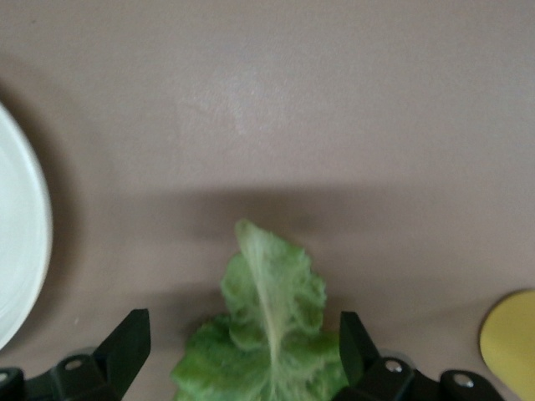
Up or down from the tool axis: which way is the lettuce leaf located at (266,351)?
down

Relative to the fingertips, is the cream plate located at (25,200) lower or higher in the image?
higher

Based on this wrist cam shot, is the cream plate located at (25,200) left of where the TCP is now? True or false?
true

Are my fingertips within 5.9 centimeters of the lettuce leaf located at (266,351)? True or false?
true

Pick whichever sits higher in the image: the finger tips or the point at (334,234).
the point at (334,234)

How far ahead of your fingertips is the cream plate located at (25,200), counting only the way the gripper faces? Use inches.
1.0 inches

